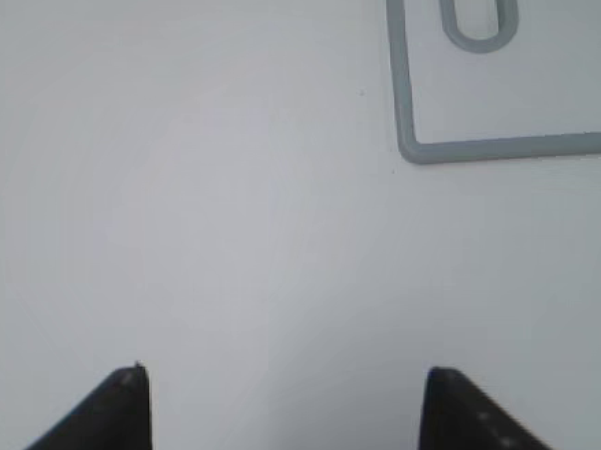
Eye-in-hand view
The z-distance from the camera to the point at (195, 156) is 35.6 cm.
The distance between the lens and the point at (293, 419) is 32.7 cm.
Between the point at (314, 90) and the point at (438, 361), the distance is 15.5 cm.
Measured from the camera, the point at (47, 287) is 34.2 cm away.
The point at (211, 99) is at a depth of 36.3 cm.
